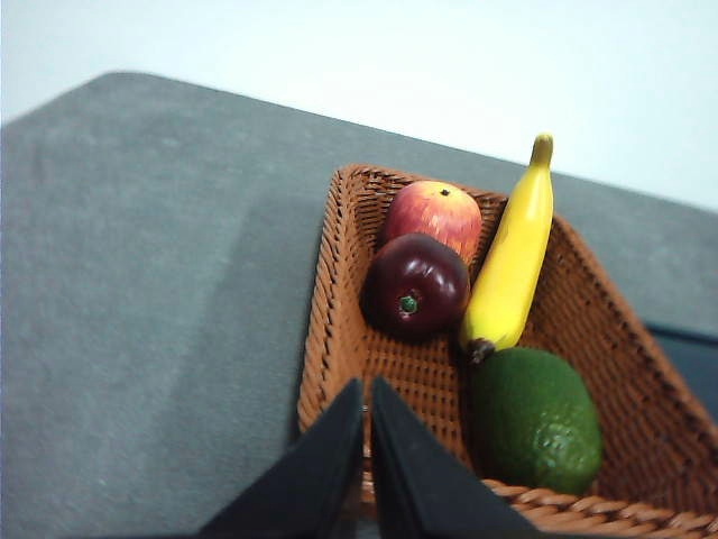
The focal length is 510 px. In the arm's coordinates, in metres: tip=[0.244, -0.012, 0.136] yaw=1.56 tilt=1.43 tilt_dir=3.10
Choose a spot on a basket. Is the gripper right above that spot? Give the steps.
Basket: at (338, 282)
Going straight down, the gripper lands: below the picture
Gap right in the picture ≈ -0.004 m
Gap up in the picture ≈ 0.130 m
Picture right, in the arm's axes = (cos(yaw), sin(yaw)) = (cos(1.56), sin(1.56)) = (0.011, 1.000)
Picture up, in the arm's axes = (-sin(yaw), cos(yaw)) = (-1.000, 0.011)
Move = gap right × picture right + gap up × picture up = -0.004 × (0.011, 1.000) + 0.130 × (-1.000, 0.011) = (-0.130, -0.003) m
Target = tip + move = (0.244, -0.012) + (-0.130, -0.003) = (0.114, -0.015) m
Length of the move = √((-0.130)² + (-0.003)²) = 0.130 m
Lined up (within 0.02 m)? 0.130 ≥ 0.02, so no
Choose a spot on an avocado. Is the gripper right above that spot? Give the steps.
Avocado: at (537, 419)
Going straight down, the gripper lands: below the picture
Gap right in the picture ≈ 0.091 m
Gap up in the picture ≈ 0.072 m
Picture right, in the arm's axes = (cos(yaw), sin(yaw)) = (cos(1.56), sin(1.56)) = (0.011, 1.000)
Picture up, in the arm's axes = (-sin(yaw), cos(yaw)) = (-1.000, 0.011)
Move = gap right × picture right + gap up × picture up = 0.091 × (0.011, 1.000) + 0.072 × (-1.000, 0.011) = (-0.071, 0.092) m
Target = tip + move = (0.244, -0.012) + (-0.071, 0.092) = (0.173, 0.080) m
Length of the move = √((-0.071)² + 0.092²) = 0.116 m
Lined up (within 0.02 m)? 0.116 ≥ 0.02, so no
